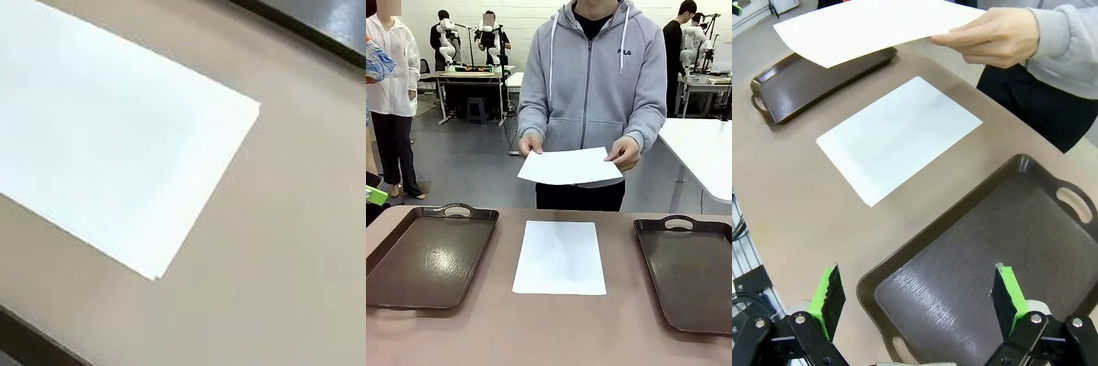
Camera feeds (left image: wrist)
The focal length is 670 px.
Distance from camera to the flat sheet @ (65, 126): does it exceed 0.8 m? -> no
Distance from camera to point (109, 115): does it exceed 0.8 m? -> no
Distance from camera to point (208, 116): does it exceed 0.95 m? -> no
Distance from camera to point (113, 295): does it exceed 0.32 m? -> yes
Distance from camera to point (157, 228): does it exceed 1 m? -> no
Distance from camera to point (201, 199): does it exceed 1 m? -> no
